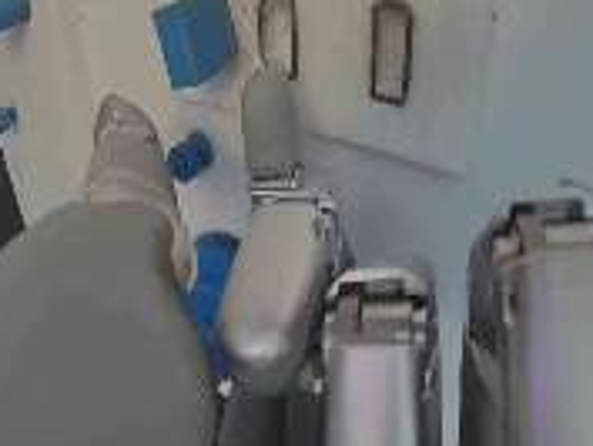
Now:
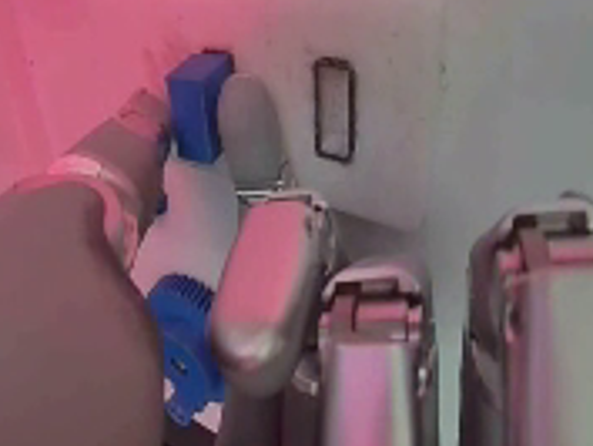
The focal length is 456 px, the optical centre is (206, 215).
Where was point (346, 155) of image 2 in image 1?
[400, 97]
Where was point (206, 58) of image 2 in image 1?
[265, 2]
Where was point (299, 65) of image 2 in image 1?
[359, 8]
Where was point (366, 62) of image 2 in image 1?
[424, 5]
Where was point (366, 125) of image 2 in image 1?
[421, 67]
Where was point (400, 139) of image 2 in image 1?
[452, 82]
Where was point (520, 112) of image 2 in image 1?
[564, 61]
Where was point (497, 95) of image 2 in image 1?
[543, 44]
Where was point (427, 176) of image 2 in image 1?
[476, 120]
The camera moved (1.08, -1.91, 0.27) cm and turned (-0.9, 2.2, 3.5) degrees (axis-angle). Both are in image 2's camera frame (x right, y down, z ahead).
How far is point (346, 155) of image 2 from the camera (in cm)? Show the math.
Same point in image 1: (400, 97)
Lens distortion: too large to triangulate
Estimated depth ≈ 12.2 cm
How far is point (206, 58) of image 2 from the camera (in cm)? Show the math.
Same point in image 1: (265, 2)
Lens distortion: too large to triangulate
Estimated depth ≈ 12.8 cm
